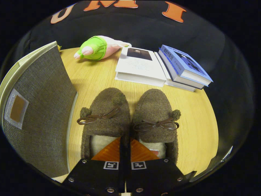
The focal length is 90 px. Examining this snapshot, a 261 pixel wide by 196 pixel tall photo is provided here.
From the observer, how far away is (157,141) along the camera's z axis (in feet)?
0.35

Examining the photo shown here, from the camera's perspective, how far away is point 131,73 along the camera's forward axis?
0.25 m

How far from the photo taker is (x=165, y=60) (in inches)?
12.95

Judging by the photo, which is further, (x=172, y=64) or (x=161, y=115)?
(x=172, y=64)

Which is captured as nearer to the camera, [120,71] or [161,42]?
[120,71]

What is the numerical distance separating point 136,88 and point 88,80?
0.15 meters

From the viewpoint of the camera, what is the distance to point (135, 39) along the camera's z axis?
467 mm

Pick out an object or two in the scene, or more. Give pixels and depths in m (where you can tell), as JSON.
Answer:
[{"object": "counter", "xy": [194, 108], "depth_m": 0.258}, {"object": "grey fabric storage box", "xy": [38, 114]}]

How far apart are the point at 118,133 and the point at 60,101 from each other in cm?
12.2

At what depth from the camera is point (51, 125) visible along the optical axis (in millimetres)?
93

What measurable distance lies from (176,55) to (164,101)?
25.0 centimetres

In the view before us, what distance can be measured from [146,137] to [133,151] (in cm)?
3.3

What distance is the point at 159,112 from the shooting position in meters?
0.14

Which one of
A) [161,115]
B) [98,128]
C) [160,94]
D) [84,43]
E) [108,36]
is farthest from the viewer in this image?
[108,36]

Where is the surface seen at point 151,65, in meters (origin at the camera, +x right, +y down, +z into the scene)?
(0.079, -0.134, 0.299)

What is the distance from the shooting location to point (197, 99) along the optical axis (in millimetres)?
295

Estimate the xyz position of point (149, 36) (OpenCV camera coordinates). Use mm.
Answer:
(133, -466, 440)

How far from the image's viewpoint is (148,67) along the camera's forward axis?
0.935 feet
